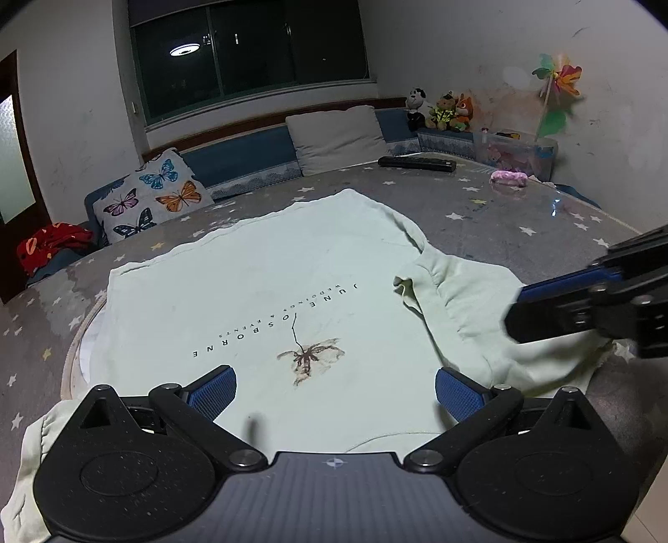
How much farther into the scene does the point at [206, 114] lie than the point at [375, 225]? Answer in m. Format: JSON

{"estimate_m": 1.66}

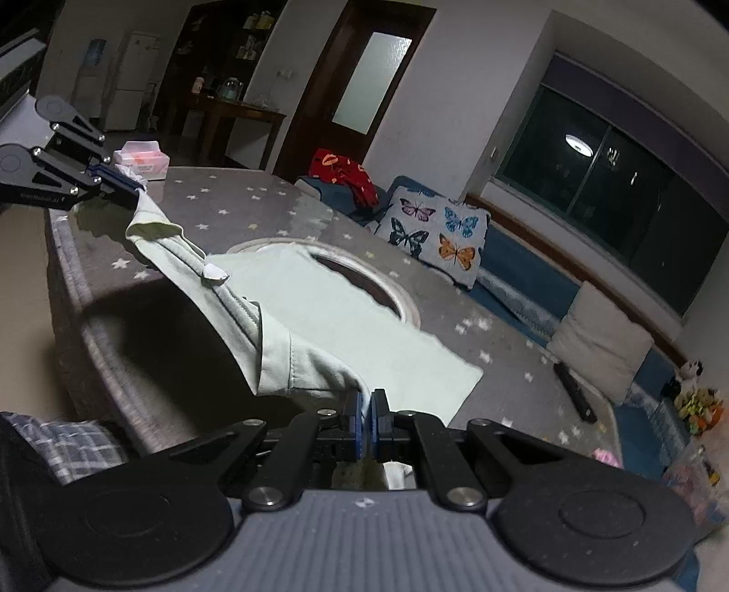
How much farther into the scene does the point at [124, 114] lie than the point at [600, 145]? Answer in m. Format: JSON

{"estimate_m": 1.14}

